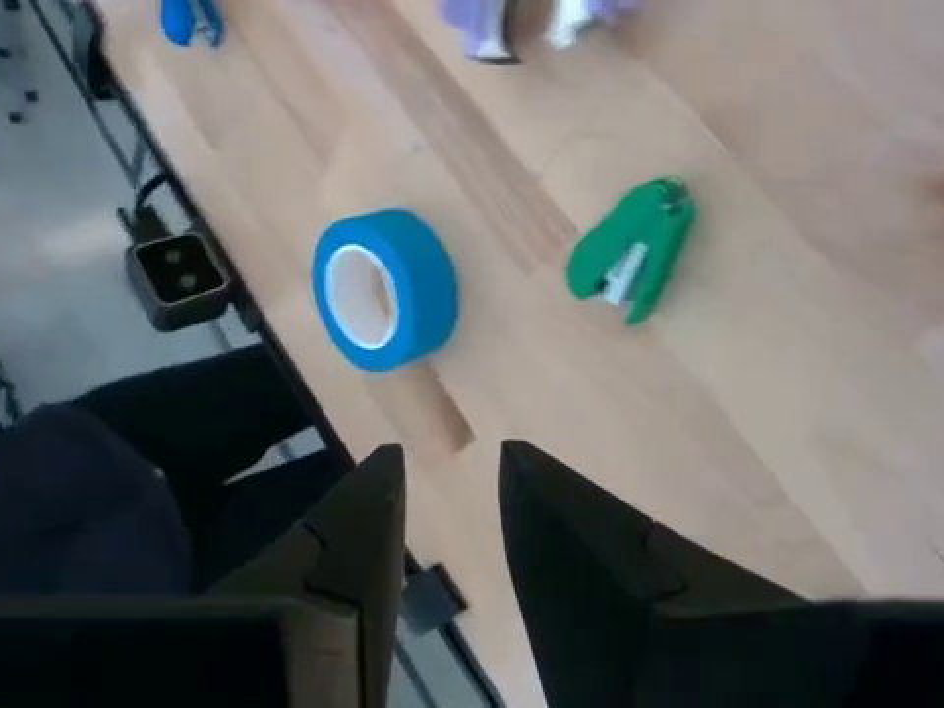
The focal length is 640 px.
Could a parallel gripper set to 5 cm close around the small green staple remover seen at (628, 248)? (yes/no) Yes.
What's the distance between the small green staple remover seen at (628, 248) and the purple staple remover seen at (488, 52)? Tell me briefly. The distance is about 7 cm.
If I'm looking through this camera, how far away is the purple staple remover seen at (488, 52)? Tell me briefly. It's about 18 cm away.
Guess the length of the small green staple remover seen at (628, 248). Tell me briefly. I'd put the small green staple remover seen at (628, 248) at 4 cm.
